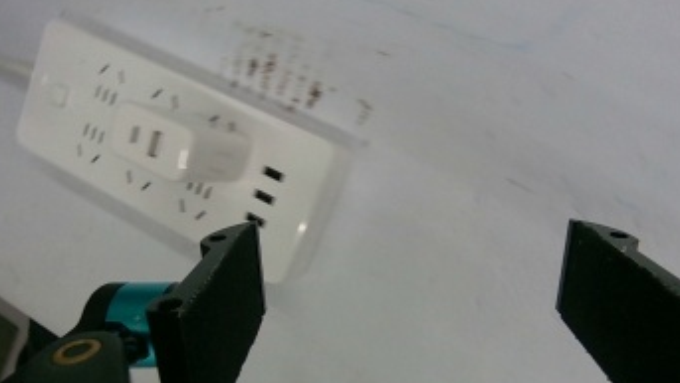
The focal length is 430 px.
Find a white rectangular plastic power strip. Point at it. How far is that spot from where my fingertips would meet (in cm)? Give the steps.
Where the fingertips would meet: at (400, 250), depth ≈ 11.2 cm
White rectangular plastic power strip: at (133, 122), depth ≈ 22.5 cm
Ahead = object depth − fingertip depth = 22.5 − 11.2 = 11.3 cm
Right of the fingertips ≈ -13.1 cm
Down from the fingertips ≈ -6.1 cm
Straight-line distance = √(ahead² + right² + down²) = √(11.3² + (-13.1)² + (-6.1)²) = 18.3 cm
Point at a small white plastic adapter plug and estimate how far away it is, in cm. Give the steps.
Location: (173, 141)
Opposite edges: (114, 126), (241, 168)
Size in pixels = √((241 − 114)² + (168 − 126)²) = 134 px
Actual size ≈ 7.0 cm
Distance from the camera = focal length × actual size / size in pixels = 430 × 7.0 / 134 = 22.5 cm
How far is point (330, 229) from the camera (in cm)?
26.1
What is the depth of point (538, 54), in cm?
22.4
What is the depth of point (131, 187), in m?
0.262
